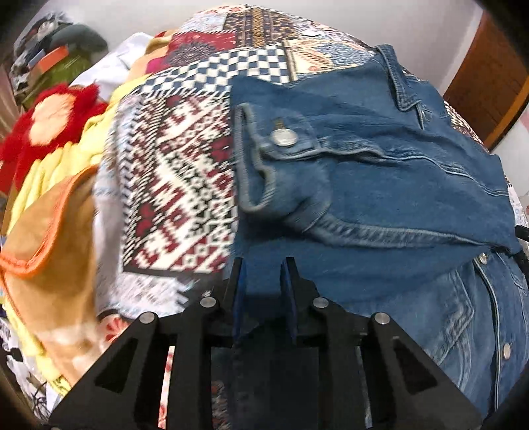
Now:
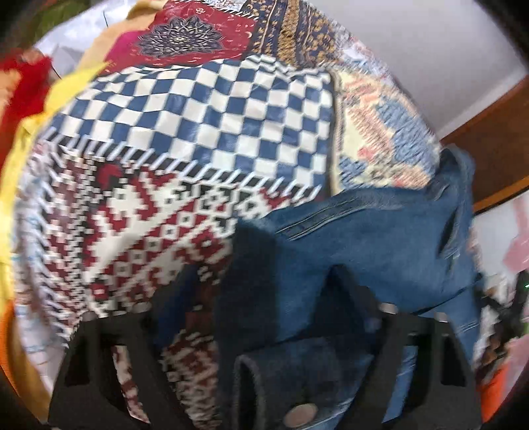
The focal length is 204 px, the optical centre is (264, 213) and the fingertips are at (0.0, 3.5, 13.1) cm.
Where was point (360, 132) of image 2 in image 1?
[307, 60]
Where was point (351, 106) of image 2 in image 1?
[297, 51]
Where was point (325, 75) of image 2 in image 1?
[278, 43]
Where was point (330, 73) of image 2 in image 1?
[281, 42]
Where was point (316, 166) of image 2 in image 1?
[283, 80]
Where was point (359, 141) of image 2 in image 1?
[307, 64]
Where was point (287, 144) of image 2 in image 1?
[263, 74]
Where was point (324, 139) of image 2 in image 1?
[284, 69]
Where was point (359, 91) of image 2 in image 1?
[301, 44]
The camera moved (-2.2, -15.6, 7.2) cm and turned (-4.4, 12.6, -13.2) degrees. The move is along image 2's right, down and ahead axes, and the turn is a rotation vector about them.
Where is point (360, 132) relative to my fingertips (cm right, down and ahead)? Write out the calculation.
Match in image 1: (307, 60)
Lens distortion: too large to triangulate
Depth by eye ~ 15.8 cm
Right of the camera ~ 8.6 cm
Down from the camera ~ -7.3 cm
Offset = (right, down, depth) - fingertips = (8.6, -7.3, 15.8) - (0.0, 3.5, 13.1) = (8.6, -10.8, 2.7) cm
Between the fingers? no
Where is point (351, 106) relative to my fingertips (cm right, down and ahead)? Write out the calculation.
Match in image 1: (297, 51)
Lens distortion: too large to triangulate
Depth by eye ~ 15.9 cm
Right of the camera ~ 8.2 cm
Down from the camera ~ -10.1 cm
Offset = (right, down, depth) - fingertips = (8.2, -10.1, 15.9) - (0.0, 3.5, 13.1) = (8.2, -13.6, 2.8) cm
Between the fingers? no
